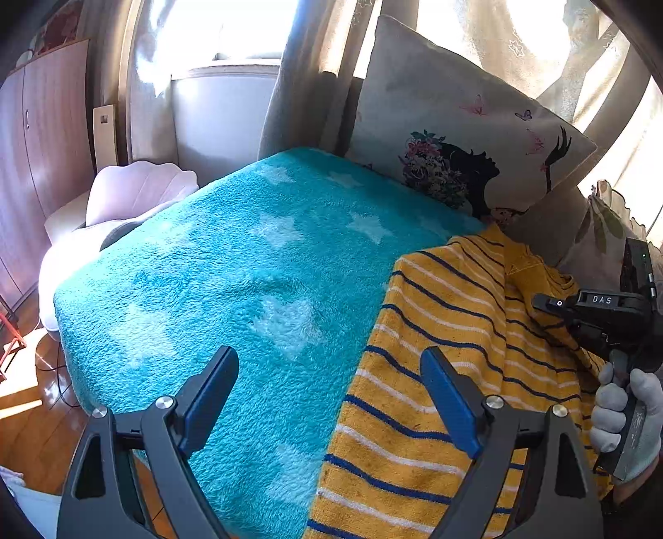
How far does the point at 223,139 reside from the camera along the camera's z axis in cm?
64.0

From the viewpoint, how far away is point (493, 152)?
276 millimetres

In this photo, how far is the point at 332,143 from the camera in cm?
47.4

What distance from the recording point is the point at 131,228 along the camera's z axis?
1.356 feet

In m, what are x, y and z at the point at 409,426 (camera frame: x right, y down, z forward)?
(0.052, 0.097, 0.141)

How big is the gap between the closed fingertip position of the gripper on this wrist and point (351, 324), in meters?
0.069

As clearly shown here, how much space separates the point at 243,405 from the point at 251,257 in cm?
13.3

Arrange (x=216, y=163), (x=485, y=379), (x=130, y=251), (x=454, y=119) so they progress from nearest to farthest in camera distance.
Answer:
(x=485, y=379), (x=130, y=251), (x=454, y=119), (x=216, y=163)

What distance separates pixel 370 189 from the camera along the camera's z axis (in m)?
0.372

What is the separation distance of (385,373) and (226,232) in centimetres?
19.6

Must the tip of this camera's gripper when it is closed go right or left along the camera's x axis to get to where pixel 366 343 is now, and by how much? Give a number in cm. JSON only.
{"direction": "right", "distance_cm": 2.8}

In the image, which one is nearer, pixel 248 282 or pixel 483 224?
pixel 248 282

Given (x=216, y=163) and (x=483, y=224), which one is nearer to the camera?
(x=483, y=224)

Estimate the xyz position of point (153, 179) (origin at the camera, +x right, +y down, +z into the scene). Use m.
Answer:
(-0.600, -0.335, 0.667)

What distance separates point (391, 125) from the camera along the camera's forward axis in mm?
332

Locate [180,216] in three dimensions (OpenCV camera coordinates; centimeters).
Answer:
(-16.3, -6.8, 23.9)

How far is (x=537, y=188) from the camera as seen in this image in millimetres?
282

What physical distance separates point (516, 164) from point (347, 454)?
1.324 feet

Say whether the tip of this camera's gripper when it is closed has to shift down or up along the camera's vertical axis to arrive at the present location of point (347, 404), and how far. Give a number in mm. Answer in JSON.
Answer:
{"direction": "down", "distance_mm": 44}

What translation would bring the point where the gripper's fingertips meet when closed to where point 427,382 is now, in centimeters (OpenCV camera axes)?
(4.4, 1.2, -3.0)

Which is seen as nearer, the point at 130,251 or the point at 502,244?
the point at 130,251

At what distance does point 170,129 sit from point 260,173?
708mm

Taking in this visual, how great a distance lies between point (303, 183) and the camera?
0.334m

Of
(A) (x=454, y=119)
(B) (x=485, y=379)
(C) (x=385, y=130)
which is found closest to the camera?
(B) (x=485, y=379)

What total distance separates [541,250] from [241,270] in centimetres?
56.8

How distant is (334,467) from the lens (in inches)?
4.46

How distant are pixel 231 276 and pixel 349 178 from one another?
0.884 ft
